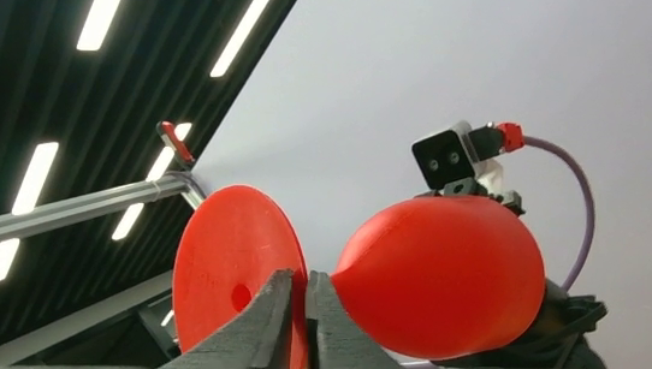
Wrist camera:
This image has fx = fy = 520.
farther of the spot at (24, 358) and the spot at (208, 39)	the spot at (24, 358)
estimated depth of the spot at (73, 329)	14.0 ft
further back: the spot at (639, 40) or the spot at (104, 158)	the spot at (104, 158)
farther from viewpoint the spot at (71, 323) vs the spot at (93, 12)	the spot at (71, 323)
the spot at (208, 39) to the spot at (639, 40) dist	8.2 ft
